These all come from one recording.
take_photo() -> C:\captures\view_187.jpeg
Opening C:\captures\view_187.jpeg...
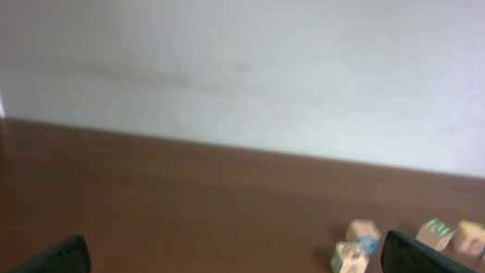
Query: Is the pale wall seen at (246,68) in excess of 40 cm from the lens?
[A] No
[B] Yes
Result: [B] Yes
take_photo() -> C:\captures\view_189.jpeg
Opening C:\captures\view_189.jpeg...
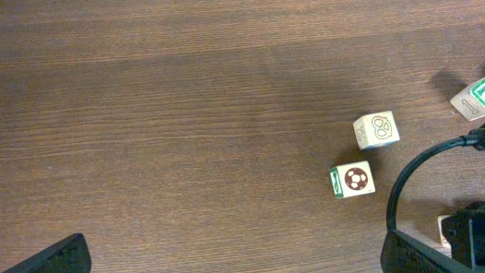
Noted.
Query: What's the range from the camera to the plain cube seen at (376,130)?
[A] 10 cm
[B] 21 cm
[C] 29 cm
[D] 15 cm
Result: [C] 29 cm
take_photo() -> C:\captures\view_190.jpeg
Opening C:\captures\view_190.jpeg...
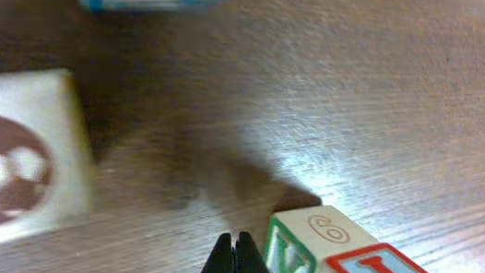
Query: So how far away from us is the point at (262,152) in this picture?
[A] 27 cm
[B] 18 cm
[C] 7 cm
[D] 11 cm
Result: [D] 11 cm
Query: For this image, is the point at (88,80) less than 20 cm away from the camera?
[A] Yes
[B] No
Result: [A] Yes
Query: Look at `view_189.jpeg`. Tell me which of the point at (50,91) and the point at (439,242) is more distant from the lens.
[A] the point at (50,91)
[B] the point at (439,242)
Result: [A] the point at (50,91)
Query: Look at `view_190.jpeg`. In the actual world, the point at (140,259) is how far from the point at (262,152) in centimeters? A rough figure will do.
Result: 6 cm
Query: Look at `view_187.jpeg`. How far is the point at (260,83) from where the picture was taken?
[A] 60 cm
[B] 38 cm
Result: [A] 60 cm
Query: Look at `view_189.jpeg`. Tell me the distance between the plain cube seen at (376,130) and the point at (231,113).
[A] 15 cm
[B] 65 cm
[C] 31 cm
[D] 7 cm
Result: [A] 15 cm
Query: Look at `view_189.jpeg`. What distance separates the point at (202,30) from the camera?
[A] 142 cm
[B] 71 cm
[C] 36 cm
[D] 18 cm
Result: [C] 36 cm
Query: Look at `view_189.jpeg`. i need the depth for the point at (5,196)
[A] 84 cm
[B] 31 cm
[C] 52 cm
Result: [B] 31 cm
